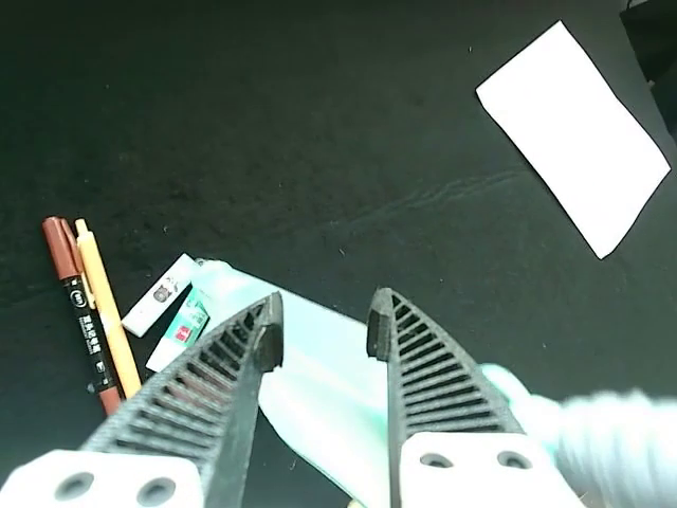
Range to point (458, 333), in cm? A rough figure will do. Reply in plain English. -> Point (458, 333) sits 39 cm from the camera.
